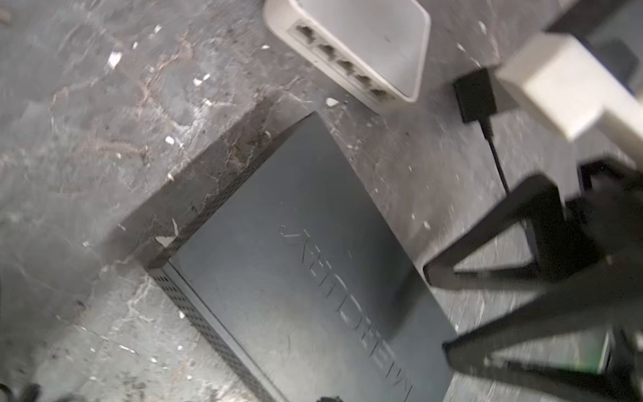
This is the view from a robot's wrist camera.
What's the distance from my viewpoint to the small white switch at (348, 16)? Looks like 21.3 cm.
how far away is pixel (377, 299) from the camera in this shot Around 19.3 cm.
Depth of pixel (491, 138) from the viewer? Roughly 31.2 cm.
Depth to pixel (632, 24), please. 13.7 cm.
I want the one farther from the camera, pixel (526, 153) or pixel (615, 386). Looks like pixel (526, 153).
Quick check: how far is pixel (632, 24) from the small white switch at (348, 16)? It comes to 12.0 cm.
